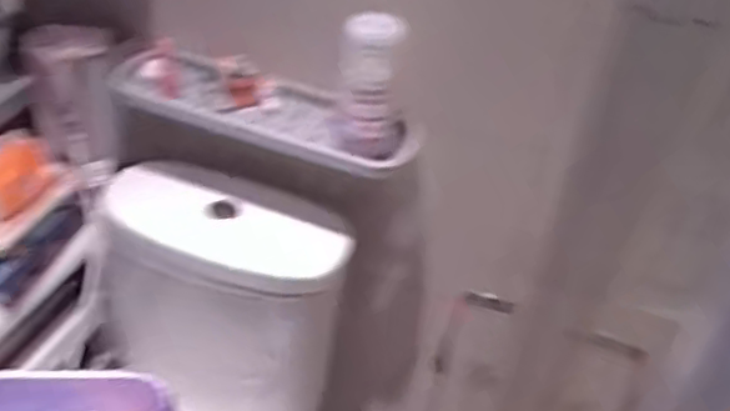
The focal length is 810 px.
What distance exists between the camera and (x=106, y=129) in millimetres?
1155

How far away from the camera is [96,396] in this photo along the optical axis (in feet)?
3.092

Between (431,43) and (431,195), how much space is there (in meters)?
0.313

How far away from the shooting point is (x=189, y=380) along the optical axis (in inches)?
52.45

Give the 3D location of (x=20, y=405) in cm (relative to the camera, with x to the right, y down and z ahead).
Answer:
(-40.1, 23.2, 92.7)

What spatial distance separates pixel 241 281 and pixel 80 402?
252 millimetres

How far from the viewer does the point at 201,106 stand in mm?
1065

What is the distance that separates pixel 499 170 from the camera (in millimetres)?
1472

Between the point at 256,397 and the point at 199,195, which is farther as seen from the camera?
the point at 256,397

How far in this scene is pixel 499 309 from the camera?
1.179 meters

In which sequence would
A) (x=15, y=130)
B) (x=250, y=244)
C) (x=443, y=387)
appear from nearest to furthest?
(x=250, y=244)
(x=15, y=130)
(x=443, y=387)

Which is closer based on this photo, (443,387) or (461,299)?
(461,299)

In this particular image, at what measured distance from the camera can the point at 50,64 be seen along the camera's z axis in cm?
112.9

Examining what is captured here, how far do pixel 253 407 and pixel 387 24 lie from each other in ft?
2.397

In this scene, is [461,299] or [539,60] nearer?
[461,299]

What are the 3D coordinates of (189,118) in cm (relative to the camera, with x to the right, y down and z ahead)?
(-23.5, -11.7, 107.5)

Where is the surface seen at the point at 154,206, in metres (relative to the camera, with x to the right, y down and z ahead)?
(-0.293, 0.002, 1.114)

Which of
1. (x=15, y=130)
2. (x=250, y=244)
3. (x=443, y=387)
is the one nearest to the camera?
(x=250, y=244)

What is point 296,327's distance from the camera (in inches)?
46.07

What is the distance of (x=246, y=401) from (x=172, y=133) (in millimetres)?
491

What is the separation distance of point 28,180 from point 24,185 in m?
0.012

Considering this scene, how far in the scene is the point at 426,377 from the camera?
1.319 metres

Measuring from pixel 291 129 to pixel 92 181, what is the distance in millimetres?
358
